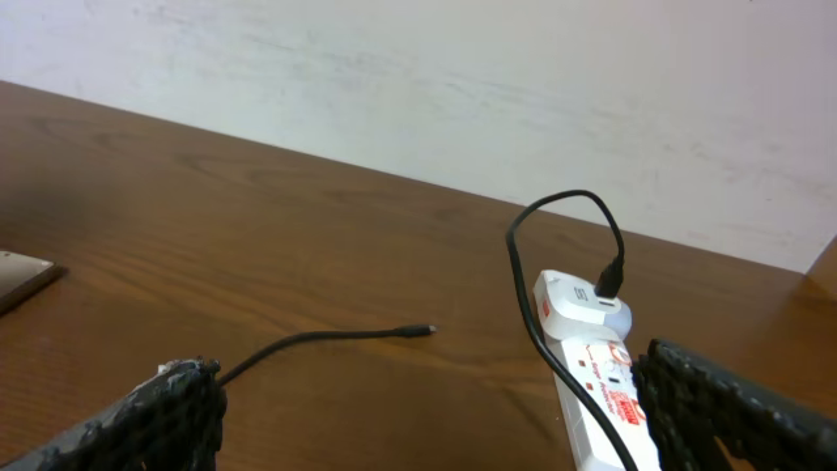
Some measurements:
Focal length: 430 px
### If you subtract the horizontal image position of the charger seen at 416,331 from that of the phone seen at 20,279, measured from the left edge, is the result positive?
no

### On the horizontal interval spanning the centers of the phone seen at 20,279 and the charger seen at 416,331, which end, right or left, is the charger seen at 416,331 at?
right

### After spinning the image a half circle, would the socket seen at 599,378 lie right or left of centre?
left

